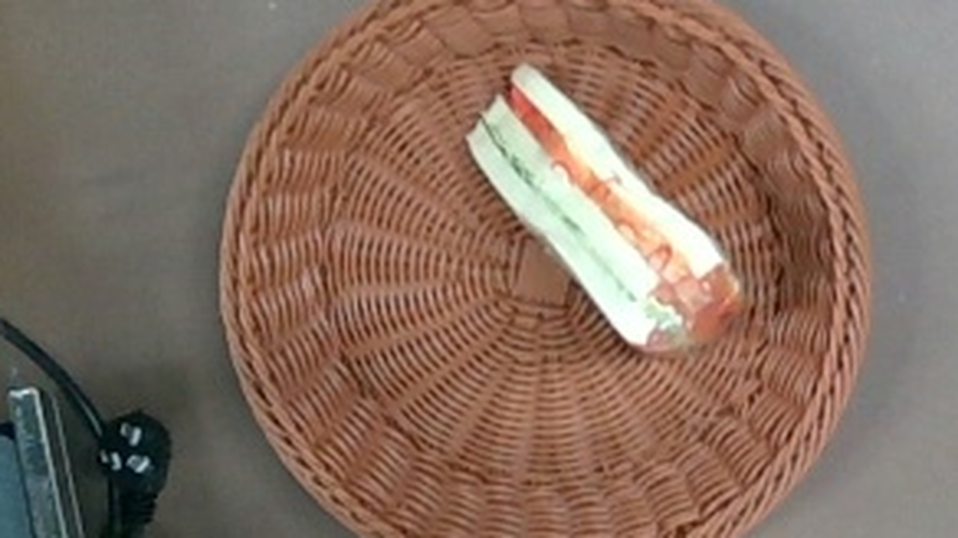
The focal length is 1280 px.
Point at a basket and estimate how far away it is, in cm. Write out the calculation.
Pixel: (388, 323)
Edges: (221, 273), (867, 273)
Size in pixels = 867 − 221 = 646 px
True size ≈ 29.1 cm
Distance = focal length × true size ÷ size in pixels = 1280 × 29.1 ÷ 646 = 57.7 cm
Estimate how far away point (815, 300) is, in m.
0.58
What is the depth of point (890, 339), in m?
0.62
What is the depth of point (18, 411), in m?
0.57
